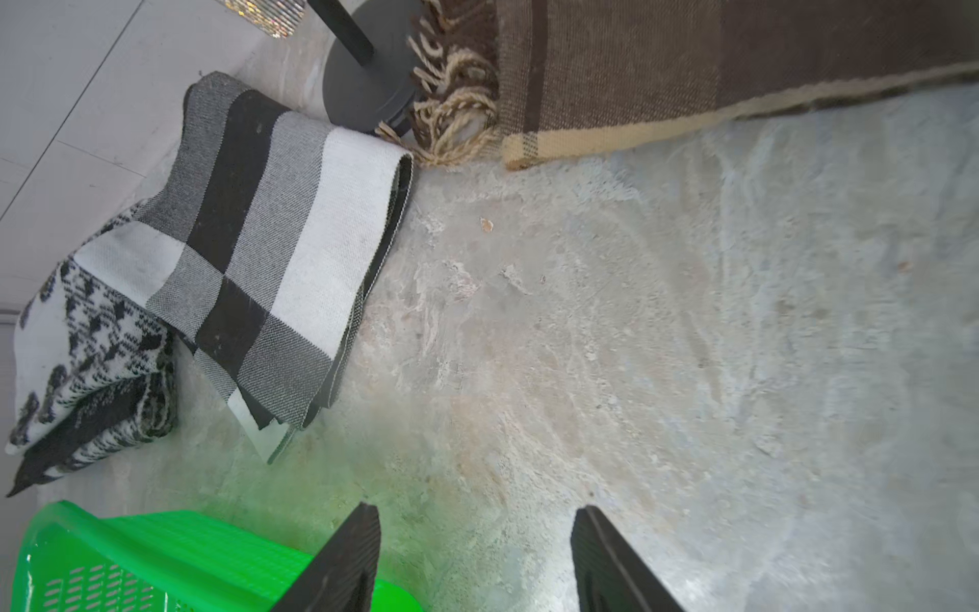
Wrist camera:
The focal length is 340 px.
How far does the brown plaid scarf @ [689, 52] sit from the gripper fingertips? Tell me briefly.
217 millimeters away.
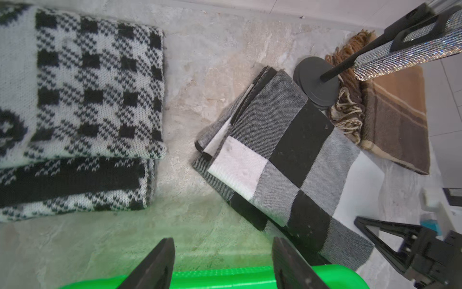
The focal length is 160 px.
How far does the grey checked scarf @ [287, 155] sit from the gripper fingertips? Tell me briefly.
213 millimeters away.
